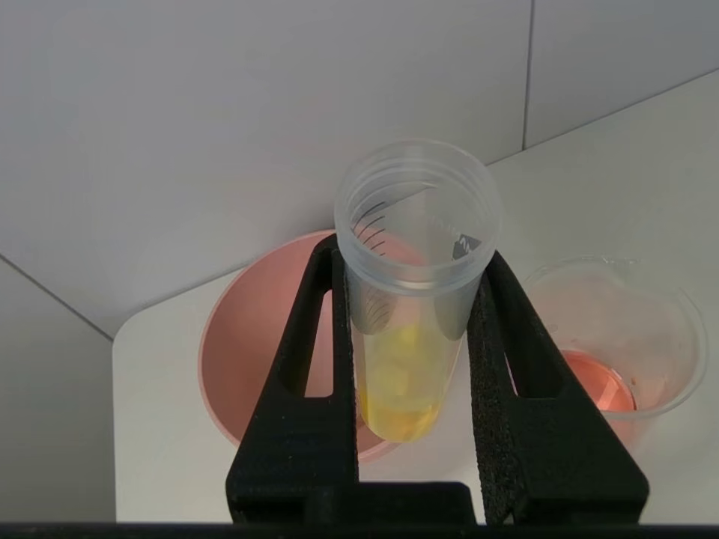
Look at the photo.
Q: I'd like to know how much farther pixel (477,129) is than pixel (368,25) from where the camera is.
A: Pixel (477,129) is 3.7 inches farther back.
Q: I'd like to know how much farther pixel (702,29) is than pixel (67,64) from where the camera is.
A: Pixel (702,29) is 5.2 inches farther back.
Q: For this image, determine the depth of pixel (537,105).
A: Depth: 15.4 inches.
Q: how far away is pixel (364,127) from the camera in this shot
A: Pixel (364,127) sits about 13.8 inches away.
